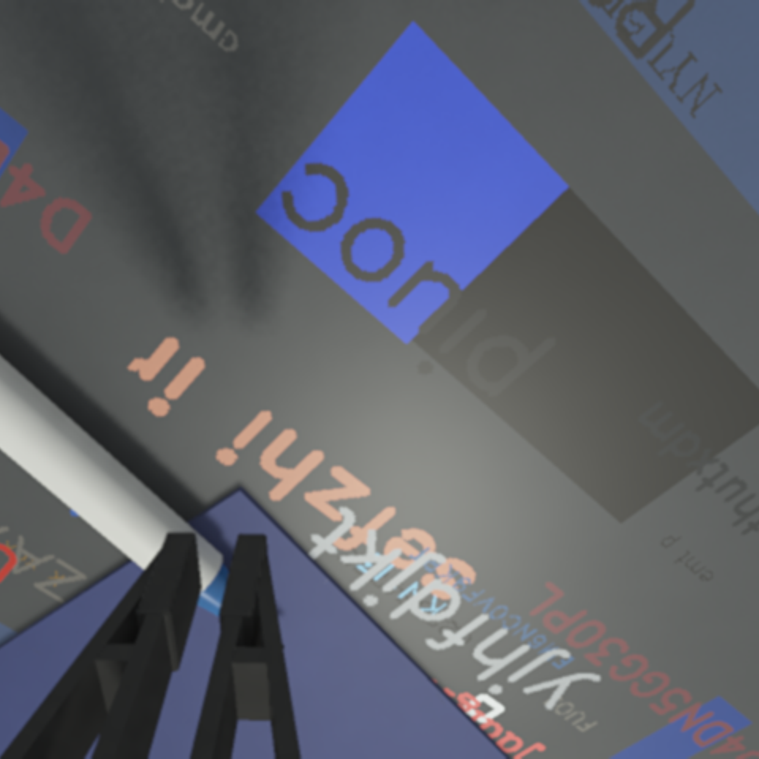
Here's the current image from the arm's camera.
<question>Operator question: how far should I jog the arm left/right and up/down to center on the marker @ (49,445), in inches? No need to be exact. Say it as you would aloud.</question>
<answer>Left two inches, up zero inches</answer>
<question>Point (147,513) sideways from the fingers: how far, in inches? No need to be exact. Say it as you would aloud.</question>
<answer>Left one inch</answer>
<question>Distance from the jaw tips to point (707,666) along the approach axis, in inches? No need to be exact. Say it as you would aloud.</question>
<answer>Two inches</answer>
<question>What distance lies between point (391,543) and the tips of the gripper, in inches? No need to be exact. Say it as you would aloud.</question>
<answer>Three inches</answer>
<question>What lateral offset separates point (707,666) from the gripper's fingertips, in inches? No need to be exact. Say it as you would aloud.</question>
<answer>Right five inches</answer>
